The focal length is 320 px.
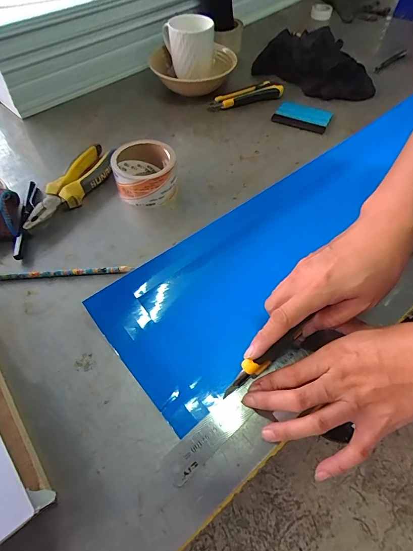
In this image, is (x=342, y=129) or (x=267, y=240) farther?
(x=342, y=129)

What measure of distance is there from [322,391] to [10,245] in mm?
415

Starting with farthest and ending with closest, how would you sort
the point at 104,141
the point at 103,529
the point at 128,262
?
the point at 104,141 → the point at 128,262 → the point at 103,529

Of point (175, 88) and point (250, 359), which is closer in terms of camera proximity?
point (250, 359)

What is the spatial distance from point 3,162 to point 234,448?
1.776 ft

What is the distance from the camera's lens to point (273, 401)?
0.288 meters

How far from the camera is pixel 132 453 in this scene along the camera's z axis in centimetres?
28.9

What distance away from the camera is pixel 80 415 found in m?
0.308

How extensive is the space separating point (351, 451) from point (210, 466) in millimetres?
120

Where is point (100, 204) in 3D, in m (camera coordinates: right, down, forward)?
(-0.157, -0.104, 0.472)

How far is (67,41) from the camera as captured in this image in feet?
1.862

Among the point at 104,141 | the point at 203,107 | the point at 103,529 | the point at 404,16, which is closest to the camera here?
the point at 103,529

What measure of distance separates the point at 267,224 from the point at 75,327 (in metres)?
0.274

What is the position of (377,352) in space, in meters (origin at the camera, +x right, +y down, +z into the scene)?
(0.145, 0.065, 0.270)

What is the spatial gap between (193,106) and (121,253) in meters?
0.379

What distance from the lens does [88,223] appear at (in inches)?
17.60

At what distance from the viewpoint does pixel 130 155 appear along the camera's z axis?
468 millimetres

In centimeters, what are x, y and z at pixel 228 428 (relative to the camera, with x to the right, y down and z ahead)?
(2.1, 14.4, 30.2)

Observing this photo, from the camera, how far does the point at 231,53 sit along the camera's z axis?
0.621m

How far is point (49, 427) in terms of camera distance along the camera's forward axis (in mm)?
303

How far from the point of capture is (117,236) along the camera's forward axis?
42.8 cm

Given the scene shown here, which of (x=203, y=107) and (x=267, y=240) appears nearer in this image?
(x=267, y=240)

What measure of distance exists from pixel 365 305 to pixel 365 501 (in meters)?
0.881
